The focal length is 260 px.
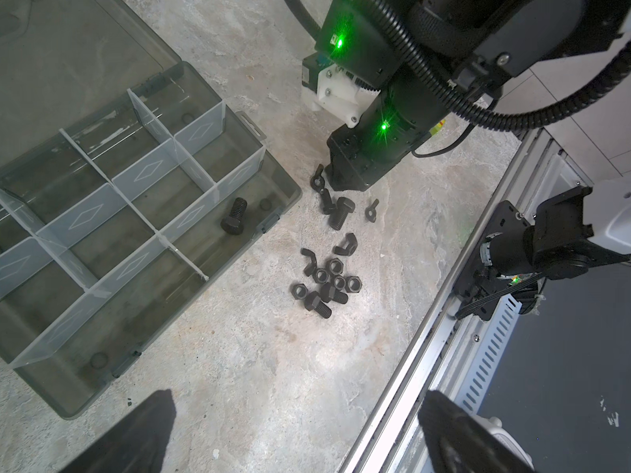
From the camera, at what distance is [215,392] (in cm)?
27.7

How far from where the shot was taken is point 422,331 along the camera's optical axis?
1.254ft

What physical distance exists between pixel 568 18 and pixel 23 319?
18.02 inches

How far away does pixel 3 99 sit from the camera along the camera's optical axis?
0.271 metres

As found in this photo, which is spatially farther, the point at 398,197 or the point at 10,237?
the point at 398,197

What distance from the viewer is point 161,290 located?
28.1 centimetres

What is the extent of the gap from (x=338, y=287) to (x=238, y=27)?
38.2 cm

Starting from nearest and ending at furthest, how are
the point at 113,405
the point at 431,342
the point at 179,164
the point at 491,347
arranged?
1. the point at 113,405
2. the point at 179,164
3. the point at 431,342
4. the point at 491,347

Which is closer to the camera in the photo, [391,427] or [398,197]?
[391,427]

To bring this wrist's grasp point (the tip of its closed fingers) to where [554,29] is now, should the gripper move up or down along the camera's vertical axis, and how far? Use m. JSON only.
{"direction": "up", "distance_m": 0.159}

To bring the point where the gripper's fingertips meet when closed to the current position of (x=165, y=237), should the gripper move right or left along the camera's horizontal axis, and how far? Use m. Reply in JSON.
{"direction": "left", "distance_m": 0.138}

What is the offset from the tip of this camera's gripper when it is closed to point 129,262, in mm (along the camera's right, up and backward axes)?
(-169, 32, -144)

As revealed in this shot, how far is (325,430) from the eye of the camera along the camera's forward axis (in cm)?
30.8

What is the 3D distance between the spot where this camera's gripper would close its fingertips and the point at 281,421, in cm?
25.1

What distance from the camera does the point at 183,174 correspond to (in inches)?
12.42

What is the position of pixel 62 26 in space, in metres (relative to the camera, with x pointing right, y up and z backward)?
(-0.303, 0.236, -0.308)

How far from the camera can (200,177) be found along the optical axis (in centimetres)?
29.1

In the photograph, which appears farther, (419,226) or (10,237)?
(419,226)

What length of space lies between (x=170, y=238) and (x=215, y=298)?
0.080m

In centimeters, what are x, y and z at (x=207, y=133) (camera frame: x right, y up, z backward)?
(-13.1, 11.5, -31.3)

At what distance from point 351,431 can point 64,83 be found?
514mm

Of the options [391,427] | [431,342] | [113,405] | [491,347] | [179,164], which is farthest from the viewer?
[491,347]

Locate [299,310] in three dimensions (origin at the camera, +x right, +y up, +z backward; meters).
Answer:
(-0.022, -0.089, -0.330)

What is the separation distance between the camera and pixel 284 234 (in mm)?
345

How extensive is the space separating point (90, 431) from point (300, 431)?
21.3 centimetres

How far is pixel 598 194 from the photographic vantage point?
32.3cm

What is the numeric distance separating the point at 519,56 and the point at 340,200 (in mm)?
221
